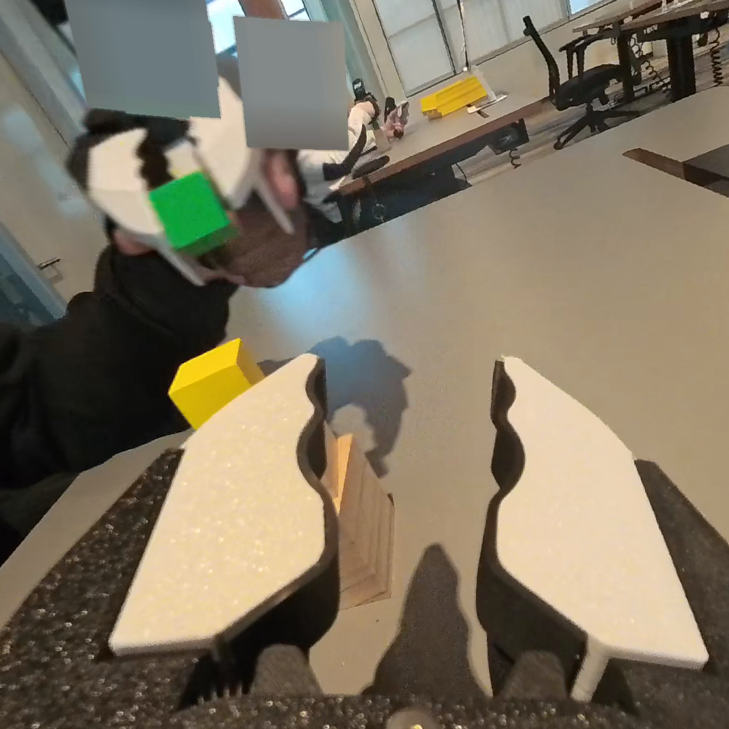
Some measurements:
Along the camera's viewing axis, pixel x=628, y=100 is 174.9 in out.
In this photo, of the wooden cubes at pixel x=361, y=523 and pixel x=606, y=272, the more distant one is pixel x=606, y=272.
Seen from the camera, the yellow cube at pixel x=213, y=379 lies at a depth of 6.9 in.
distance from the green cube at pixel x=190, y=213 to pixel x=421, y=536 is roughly 6.3 in
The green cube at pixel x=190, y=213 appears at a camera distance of 6.9 in.
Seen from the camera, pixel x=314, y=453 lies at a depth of 4.0 in.
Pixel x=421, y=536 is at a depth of 8.7 in.
